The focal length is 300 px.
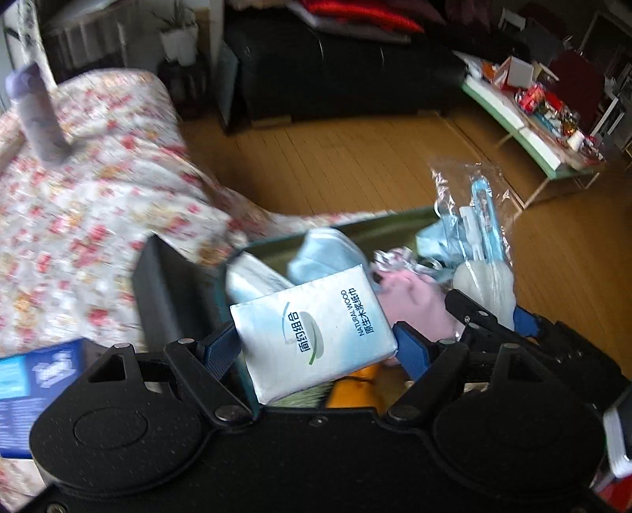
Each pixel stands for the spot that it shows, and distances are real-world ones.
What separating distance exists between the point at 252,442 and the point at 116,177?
381mm

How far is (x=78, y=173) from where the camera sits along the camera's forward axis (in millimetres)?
303

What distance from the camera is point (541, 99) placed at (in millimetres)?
788

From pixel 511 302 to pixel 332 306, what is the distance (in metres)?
0.152

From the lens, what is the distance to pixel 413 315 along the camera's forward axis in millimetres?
237

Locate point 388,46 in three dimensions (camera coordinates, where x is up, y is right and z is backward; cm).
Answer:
(74.3, 24.6, -82.4)

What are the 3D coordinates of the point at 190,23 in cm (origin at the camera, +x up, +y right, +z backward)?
(80.8, -44.3, -70.5)

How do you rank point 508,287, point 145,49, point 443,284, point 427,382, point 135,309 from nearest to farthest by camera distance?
point 427,382
point 508,287
point 135,309
point 443,284
point 145,49

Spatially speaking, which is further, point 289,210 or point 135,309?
point 289,210

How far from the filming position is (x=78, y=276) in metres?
0.236

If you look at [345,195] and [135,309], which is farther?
[345,195]

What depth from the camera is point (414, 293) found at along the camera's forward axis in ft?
0.821

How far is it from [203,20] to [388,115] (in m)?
0.861

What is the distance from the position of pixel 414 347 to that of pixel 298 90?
0.966 m

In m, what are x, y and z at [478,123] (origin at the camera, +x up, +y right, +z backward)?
(0.721, 0.856, -1.297)

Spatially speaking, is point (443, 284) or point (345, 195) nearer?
point (443, 284)

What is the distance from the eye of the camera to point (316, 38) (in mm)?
748

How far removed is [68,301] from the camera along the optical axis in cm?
22.0

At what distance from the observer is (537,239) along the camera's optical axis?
93.3 cm

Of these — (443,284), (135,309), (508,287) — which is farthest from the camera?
(443,284)

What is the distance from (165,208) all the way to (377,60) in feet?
2.992

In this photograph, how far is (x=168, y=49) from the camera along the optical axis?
70.6 centimetres

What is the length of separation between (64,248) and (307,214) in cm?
63.4
